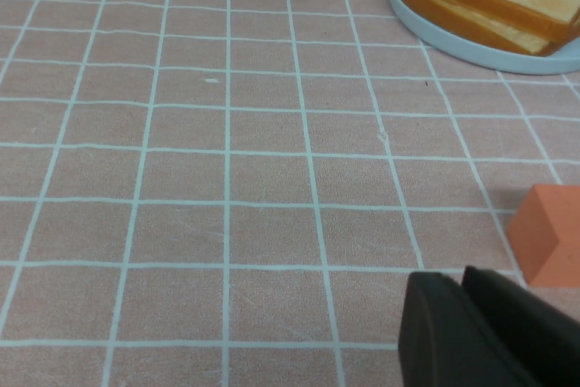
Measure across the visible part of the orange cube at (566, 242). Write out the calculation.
Real size ≈ 4.8 cm
Endpoints: (566, 185), (566, 287)
Size in the image = 287 − 185 = 102 px
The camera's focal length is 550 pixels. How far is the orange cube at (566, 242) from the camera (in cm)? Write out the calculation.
Depth = focal length × real size / size in the image = 550 × 4.8 / 102 = 25.9 cm
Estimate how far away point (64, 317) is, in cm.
23.0
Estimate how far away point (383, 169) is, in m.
0.309
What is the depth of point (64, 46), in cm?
35.9
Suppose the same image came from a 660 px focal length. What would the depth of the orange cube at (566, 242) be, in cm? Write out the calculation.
Depth = focal length × real size / size in the image = 660 × 4.8 / 102 = 31.1 cm
